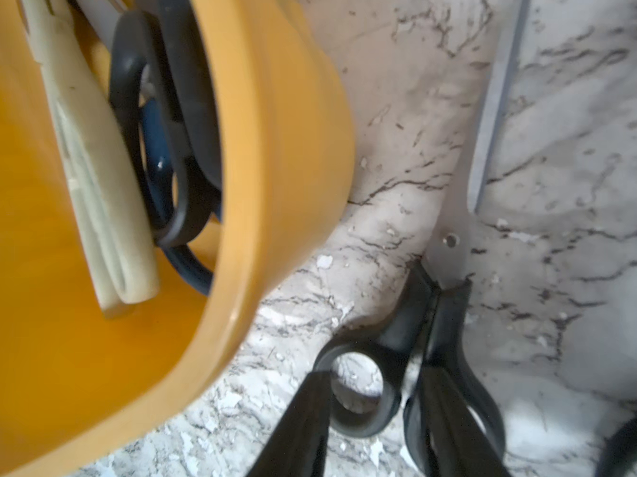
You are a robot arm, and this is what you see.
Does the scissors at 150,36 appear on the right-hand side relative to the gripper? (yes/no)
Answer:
no
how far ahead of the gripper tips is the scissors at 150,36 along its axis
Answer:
4.0 cm
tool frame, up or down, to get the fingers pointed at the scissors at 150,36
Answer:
up
